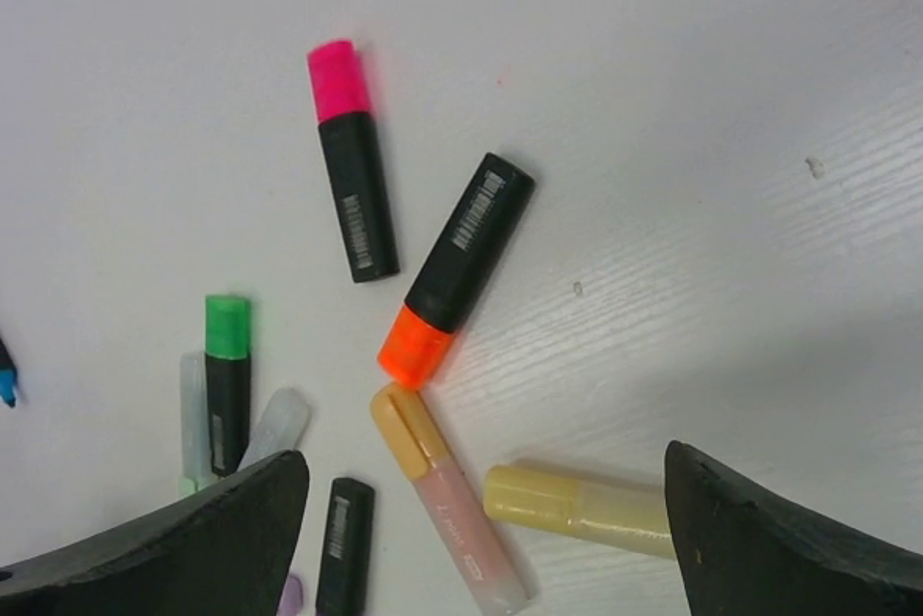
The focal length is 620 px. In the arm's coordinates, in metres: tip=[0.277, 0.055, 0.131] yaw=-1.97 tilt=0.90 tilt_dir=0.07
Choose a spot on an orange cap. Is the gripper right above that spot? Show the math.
Orange cap: at (413, 352)
Where the gripper would land: (631, 405)
Error right in the picture ≈ -0.094 m
Error up in the picture ≈ 0.020 m
Picture right, in the arm's axes = (cos(yaw), sin(yaw)) = (cos(-1.97), sin(-1.97)) = (-0.389, -0.921)
Picture up, in the arm's axes = (-sin(yaw), cos(yaw)) = (0.921, -0.389)
Move = error right × picture right + error up × picture up = -0.094 × (-0.389, -0.921) + 0.020 × (0.921, -0.389) = (0.055, 0.079) m
Goal = tip + move = (0.277, 0.055) + (0.055, 0.079) = (0.332, 0.134) m
Length of the move = √(0.055² + 0.079²) = 0.096 m
Lined up (within 0.02 m)? 0.096 ≥ 0.02, so no
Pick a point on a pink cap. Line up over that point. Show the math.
Pink cap: at (336, 71)
Where the gripper would land: (631, 405)
Error right in the picture ≈ -0.128 m
Error up in the picture ≈ 0.144 m
Picture right, in the arm's axes = (cos(yaw), sin(yaw)) = (cos(-1.97), sin(-1.97)) = (-0.389, -0.921)
Picture up, in the arm's axes = (-sin(yaw), cos(yaw)) = (0.921, -0.389)
Move = error right × picture right + error up × picture up = -0.128 × (-0.389, -0.921) + 0.144 × (0.921, -0.389) = (0.182, 0.062) m
Goal = tip + move = (0.277, 0.055) + (0.182, 0.062) = (0.459, 0.117) m
Length of the move = √(0.182² + 0.062²) = 0.192 m
Lined up to begin with (within 0.02 m)? 0.192 ≥ 0.02, so no
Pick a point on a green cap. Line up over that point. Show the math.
Green cap: at (228, 313)
Where the gripper would land: (631, 405)
Error right in the picture ≈ -0.217 m
Error up in the picture ≈ 0.039 m
Picture right, in the arm's axes = (cos(yaw), sin(yaw)) = (cos(-1.97), sin(-1.97)) = (-0.389, -0.921)
Picture up, in the arm's axes = (-sin(yaw), cos(yaw)) = (0.921, -0.389)
Move = error right × picture right + error up × picture up = -0.217 × (-0.389, -0.921) + 0.039 × (0.921, -0.389) = (0.120, 0.185) m
Goal = tip + move = (0.277, 0.055) + (0.120, 0.185) = (0.397, 0.240) m
Length of the move = √(0.120² + 0.185²) = 0.221 m
Lined up to begin with (within 0.02 m)? 0.221 ≥ 0.02, so no
